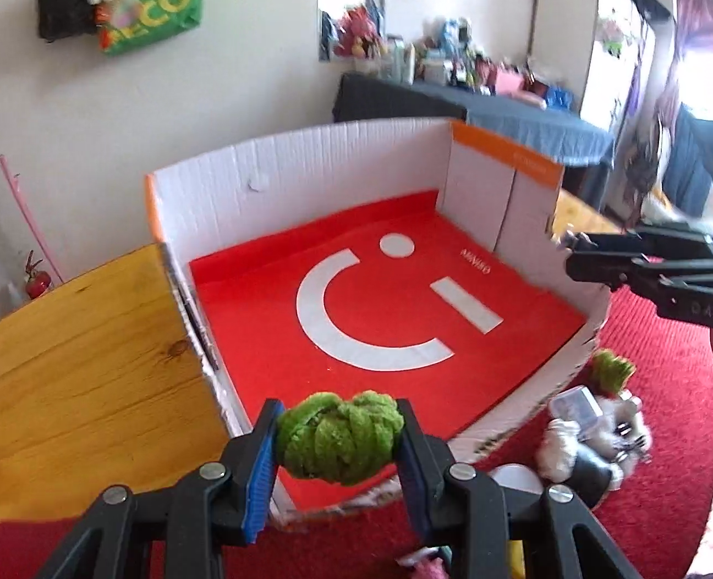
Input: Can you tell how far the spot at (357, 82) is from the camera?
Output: 109.7 cm
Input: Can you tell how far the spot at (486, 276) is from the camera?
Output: 28.5 cm
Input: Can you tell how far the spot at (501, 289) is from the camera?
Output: 27.1 cm
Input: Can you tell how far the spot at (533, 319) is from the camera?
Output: 24.0 cm
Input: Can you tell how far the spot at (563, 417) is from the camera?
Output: 17.3 cm
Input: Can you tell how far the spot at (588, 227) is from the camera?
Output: 41.0 cm
